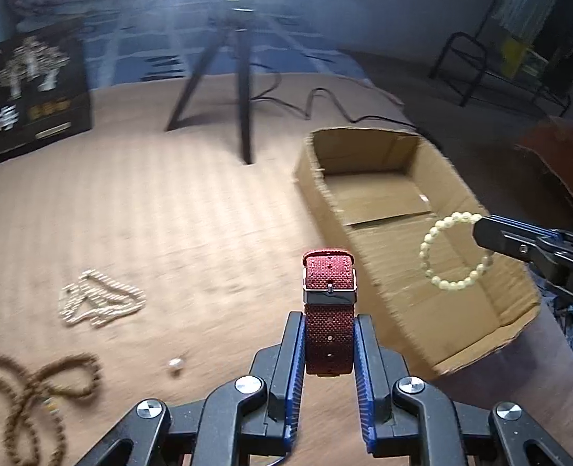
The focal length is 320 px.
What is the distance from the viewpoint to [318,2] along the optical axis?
1398 mm

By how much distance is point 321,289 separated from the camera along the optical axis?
0.113 metres

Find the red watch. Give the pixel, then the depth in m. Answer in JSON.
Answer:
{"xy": [330, 298], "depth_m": 0.111}

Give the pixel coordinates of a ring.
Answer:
(455,256)

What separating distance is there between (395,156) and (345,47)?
1635 millimetres

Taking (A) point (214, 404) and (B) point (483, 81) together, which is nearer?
(A) point (214, 404)

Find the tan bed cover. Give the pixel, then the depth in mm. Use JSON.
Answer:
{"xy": [142, 225], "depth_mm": 291}

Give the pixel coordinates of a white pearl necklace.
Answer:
[101,298]

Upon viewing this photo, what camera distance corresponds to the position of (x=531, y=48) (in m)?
1.426

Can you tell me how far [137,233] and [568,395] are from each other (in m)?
0.520

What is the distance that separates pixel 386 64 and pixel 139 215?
1.812 meters

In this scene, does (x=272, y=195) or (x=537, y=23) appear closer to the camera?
(x=272, y=195)

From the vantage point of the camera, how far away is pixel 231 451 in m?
0.053

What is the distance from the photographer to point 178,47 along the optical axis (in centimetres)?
58.6

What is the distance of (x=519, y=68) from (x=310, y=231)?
2.124 metres

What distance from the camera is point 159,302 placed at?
0.813 feet

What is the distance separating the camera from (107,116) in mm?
382

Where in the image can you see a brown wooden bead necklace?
(32, 408)

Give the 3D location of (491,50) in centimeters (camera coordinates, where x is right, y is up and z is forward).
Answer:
(121.2, 114.4, 145.4)

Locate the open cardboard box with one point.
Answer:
(510,324)

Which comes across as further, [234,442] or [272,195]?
[272,195]

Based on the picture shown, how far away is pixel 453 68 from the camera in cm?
180.0

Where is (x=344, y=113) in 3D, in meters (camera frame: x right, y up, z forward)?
(0.089, 0.192, 0.486)
